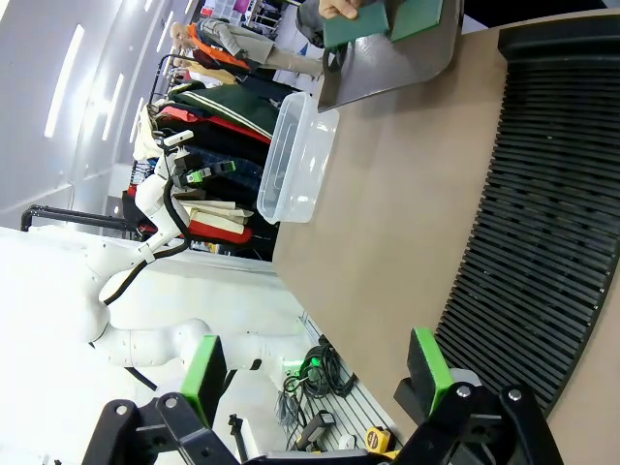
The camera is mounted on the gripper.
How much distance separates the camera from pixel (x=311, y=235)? About 85.4 cm.
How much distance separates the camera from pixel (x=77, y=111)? About 316.5 cm.
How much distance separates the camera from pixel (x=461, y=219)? About 41.8 cm.
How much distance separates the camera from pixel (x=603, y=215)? About 22.7 cm.
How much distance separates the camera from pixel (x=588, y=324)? About 22.7 cm.
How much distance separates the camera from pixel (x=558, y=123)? About 28.1 cm.
